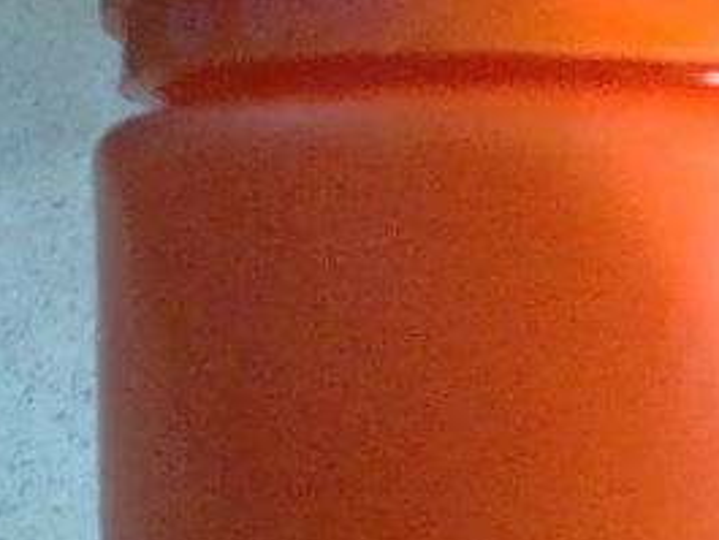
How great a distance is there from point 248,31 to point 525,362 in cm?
2.1

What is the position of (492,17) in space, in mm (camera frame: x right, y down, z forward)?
(6, -11, 47)

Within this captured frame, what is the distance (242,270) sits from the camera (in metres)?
0.051

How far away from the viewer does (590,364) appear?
4.6 centimetres

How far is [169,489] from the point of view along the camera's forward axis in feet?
0.179

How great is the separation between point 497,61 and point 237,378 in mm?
19

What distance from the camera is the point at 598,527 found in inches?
1.81

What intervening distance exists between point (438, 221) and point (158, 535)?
2.3cm

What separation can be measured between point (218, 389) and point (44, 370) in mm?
388

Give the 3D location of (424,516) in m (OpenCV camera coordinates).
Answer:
(0.003, 0.011, 0.047)

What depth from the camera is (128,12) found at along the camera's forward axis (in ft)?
0.196

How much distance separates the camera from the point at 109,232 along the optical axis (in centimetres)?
5.9

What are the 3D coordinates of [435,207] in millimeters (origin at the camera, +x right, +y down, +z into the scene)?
(3, -3, 47)

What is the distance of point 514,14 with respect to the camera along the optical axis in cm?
4.7

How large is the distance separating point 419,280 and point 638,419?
12mm

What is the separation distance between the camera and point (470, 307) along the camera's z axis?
4.7cm

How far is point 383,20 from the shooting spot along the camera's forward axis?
0.160 feet
